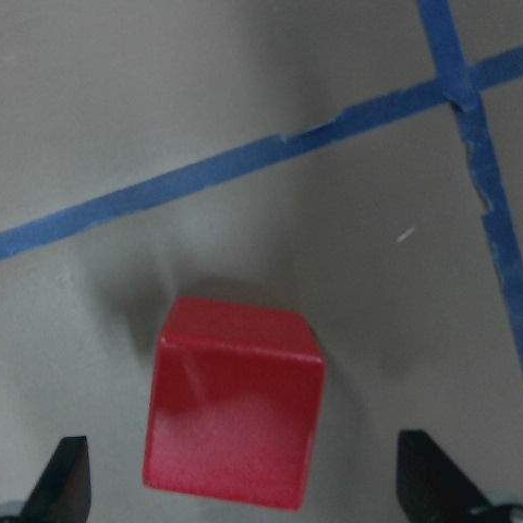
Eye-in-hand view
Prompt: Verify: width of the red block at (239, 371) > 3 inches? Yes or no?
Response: no

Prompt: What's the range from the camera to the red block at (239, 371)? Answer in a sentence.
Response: The camera sees the red block at (239, 371) at a depth of 5.7 inches.

